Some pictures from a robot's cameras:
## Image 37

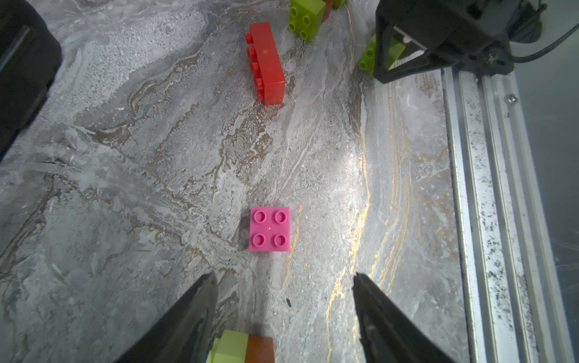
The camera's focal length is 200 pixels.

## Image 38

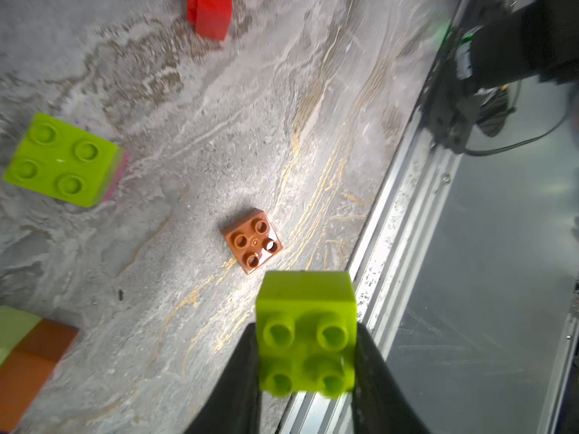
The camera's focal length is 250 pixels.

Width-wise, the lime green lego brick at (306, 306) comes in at three centimetres.
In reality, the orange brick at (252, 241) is three centimetres wide.
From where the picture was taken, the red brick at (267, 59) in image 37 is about seventeen centimetres away.
